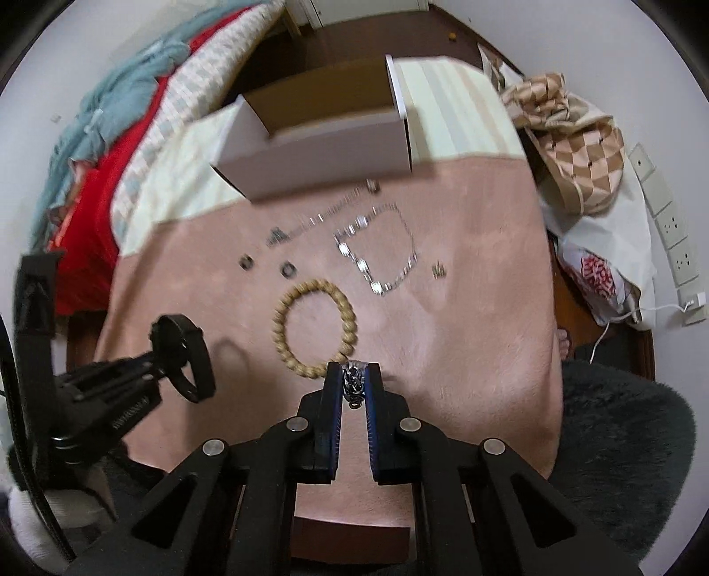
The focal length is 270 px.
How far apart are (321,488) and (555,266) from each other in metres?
0.713

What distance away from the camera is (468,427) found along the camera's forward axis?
0.173m

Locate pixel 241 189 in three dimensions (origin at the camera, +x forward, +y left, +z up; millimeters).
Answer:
(254, 119, 117)

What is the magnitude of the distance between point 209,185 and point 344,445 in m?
0.340

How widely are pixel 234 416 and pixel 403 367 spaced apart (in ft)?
0.520

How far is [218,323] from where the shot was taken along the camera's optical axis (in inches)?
9.67

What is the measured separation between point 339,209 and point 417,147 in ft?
0.348

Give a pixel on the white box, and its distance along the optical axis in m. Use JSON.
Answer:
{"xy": [328, 150], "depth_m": 0.204}

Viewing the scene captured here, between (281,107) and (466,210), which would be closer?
(466,210)

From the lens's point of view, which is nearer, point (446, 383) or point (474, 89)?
point (446, 383)

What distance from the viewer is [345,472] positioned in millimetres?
186

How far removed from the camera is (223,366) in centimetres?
23.3

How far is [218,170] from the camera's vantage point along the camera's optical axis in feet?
0.720

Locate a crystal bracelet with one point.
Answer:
[376,257]

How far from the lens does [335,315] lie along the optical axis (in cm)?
21.9

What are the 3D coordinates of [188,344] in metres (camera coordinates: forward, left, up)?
(0.165, 0.116, -0.031)

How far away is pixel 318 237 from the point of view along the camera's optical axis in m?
0.241

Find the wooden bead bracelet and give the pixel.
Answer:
(314, 325)

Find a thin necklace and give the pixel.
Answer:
[319,219]

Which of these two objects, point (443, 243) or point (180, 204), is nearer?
point (443, 243)

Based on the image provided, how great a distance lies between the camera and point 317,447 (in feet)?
0.228
